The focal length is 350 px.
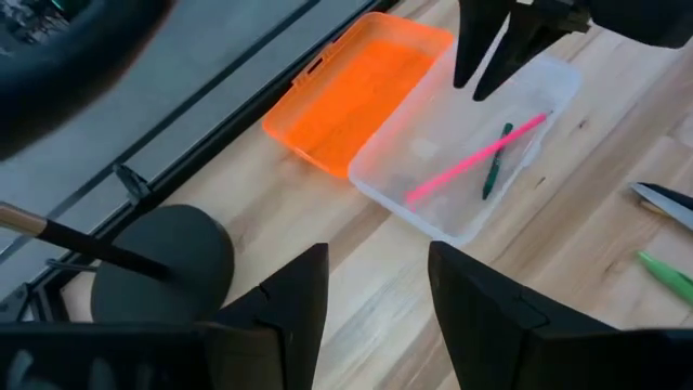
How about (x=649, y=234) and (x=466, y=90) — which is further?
(x=466, y=90)

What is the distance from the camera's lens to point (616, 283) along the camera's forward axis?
0.893 feet

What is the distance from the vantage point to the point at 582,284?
0.28 meters

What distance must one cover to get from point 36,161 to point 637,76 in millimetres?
2675

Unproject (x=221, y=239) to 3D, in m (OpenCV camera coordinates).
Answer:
(-0.131, 0.042, 0.359)

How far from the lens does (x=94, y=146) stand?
1.93 metres

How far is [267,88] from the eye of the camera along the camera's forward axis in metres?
0.46

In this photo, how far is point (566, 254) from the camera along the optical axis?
291mm

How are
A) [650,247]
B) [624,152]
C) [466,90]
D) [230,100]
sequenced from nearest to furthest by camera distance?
[650,247] < [624,152] < [466,90] < [230,100]

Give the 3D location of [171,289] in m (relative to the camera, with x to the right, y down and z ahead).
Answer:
(-0.173, 0.089, 0.341)

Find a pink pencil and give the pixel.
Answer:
(476, 157)

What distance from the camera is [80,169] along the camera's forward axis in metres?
1.87

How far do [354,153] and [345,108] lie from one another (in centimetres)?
6.7

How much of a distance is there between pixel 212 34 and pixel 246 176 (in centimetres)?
212.3

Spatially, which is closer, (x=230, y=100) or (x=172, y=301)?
(x=172, y=301)

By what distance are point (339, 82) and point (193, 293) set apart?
294mm

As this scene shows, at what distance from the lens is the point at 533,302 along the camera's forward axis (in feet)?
0.22

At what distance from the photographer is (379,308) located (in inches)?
12.17
